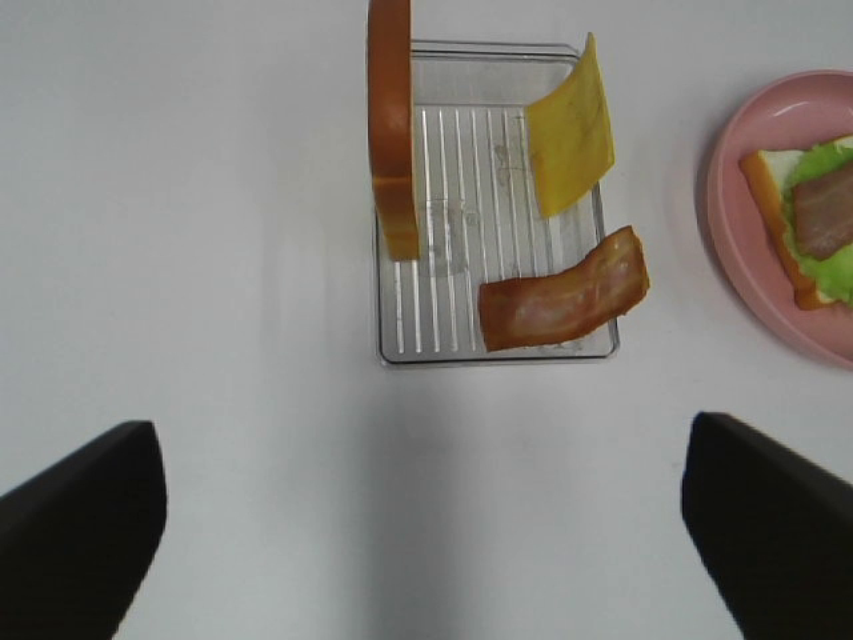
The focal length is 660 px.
**Question:** Can you tell how far the lettuce seen at (833, 272) is from the camera? A rough figure will do.
**Answer:** Around 415 millimeters.

**Question:** Say whether the bacon seen at (549, 310) is left of the gripper.
**Answer:** Nope.

**Question:** Horizontally speaking, is the tray seen at (484, 230) right of the tool tip?
**Answer:** Yep.

**Question:** What's the sideways correction so the jaws line up with the lettuce seen at (833, 272)? A rough figure will do.
**Answer:** 260 millimeters right.

**Question:** Along the approach direction, how far is the tray seen at (484, 230) past the fingertips? A rough figure will do.
**Answer:** Around 306 millimeters.

**Question:** What's the camera depth reading for the bacon seen at (549, 310)? A rough figure will do.
**Answer:** Around 405 millimeters.

